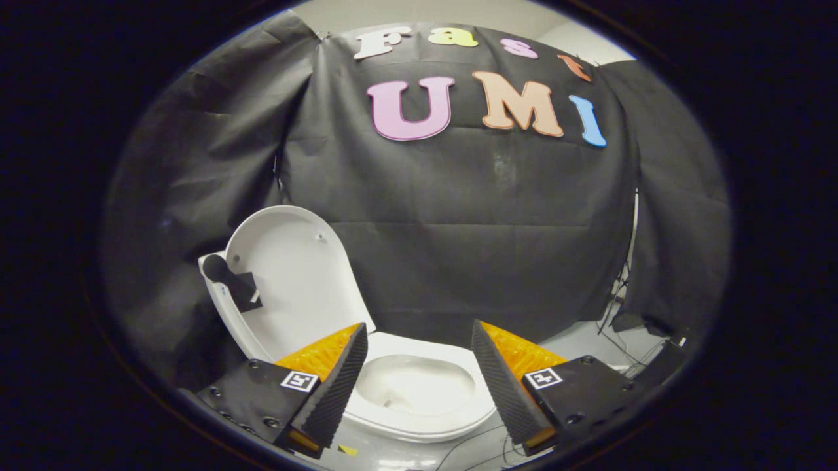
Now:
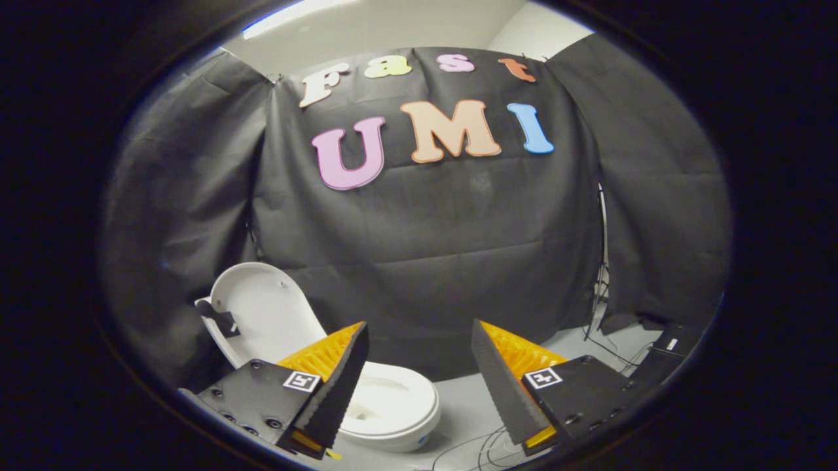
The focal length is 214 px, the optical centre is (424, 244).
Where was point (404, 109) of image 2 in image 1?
[476, 75]
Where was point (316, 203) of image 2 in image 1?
[364, 151]
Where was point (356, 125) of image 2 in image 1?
[422, 81]
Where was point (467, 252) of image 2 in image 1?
[522, 226]
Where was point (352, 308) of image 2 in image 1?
[389, 274]
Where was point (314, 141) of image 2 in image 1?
[370, 90]
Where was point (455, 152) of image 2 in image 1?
[524, 125]
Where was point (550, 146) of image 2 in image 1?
[603, 141]
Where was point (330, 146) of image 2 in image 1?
[389, 96]
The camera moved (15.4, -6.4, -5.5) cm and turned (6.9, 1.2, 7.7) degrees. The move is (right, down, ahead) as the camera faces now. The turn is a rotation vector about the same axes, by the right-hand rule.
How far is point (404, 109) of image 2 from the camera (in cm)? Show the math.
In image 1: (476, 75)
Lens distortion: too large to triangulate
Depth by eye ≈ 63.9 cm
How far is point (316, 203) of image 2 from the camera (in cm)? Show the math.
In image 1: (364, 151)
Lens distortion: too large to triangulate
Depth by eye ≈ 72.2 cm
